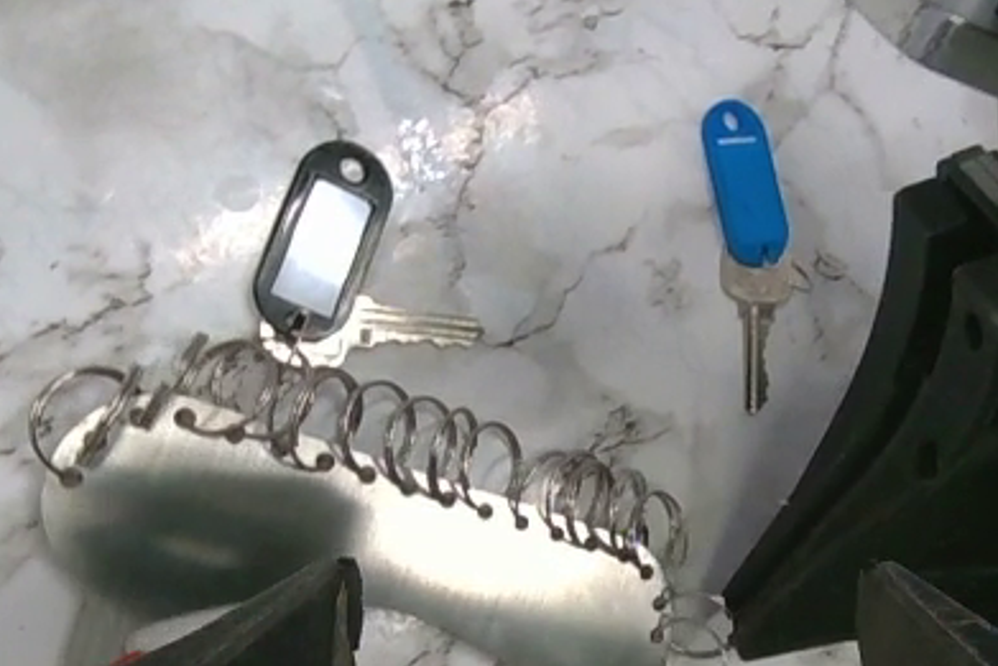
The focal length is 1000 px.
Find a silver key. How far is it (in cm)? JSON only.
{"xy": [756, 292], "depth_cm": 29.5}
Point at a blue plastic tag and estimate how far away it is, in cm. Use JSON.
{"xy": [751, 210], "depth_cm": 29.0}
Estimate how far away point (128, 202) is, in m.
0.208
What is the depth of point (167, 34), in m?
0.213
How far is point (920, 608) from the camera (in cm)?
12.2
